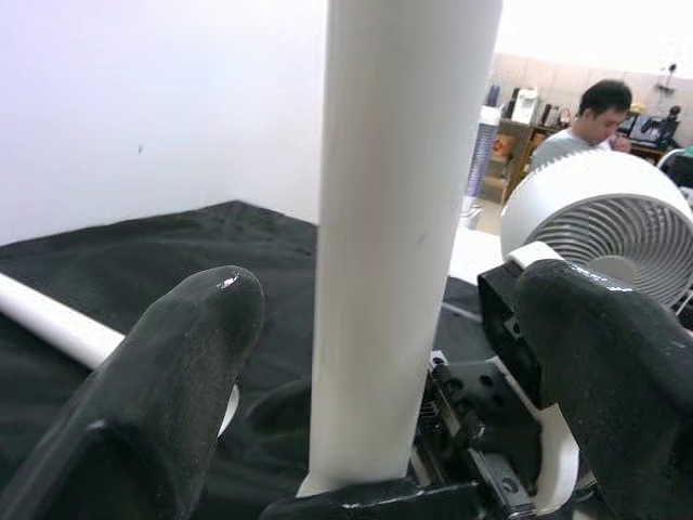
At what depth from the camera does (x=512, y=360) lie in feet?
0.588

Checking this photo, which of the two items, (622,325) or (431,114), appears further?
(431,114)

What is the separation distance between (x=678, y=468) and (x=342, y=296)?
75 mm

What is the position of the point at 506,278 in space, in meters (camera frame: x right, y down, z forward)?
(0.064, 0.009, 0.176)

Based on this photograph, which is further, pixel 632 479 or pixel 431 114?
pixel 431 114

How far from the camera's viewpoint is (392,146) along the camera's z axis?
95mm

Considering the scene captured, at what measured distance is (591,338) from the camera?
0.073 metres

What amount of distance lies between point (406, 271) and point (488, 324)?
100 mm

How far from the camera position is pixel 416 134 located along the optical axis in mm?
94

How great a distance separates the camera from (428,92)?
0.295ft

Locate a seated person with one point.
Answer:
(585,120)

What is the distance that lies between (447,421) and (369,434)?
2.15 inches

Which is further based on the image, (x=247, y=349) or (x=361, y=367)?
(x=361, y=367)

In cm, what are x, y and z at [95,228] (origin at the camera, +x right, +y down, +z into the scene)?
(-32.9, -3.6, 55.6)

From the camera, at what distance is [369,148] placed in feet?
0.314

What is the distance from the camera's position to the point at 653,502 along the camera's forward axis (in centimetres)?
6.2

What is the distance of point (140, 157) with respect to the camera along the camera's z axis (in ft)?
1.896

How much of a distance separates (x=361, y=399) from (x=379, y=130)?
3.03 inches

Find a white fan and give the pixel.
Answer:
[607,229]
